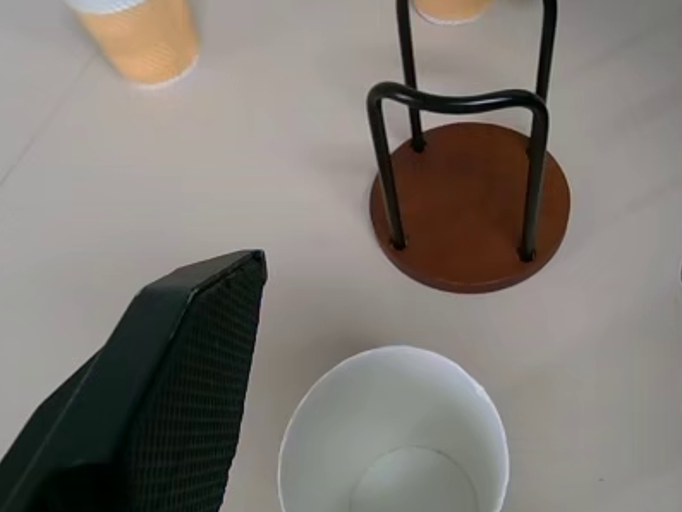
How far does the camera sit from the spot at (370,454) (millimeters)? About 285 mm from the camera.
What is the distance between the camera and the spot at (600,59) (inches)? About 15.3 in from the camera.
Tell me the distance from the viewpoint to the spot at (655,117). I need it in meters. 0.361 m from the camera.
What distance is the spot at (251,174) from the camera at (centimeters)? That's 39.3 cm.
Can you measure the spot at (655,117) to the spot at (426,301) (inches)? That's roughly 6.6 in.
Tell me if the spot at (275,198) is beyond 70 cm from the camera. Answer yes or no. No
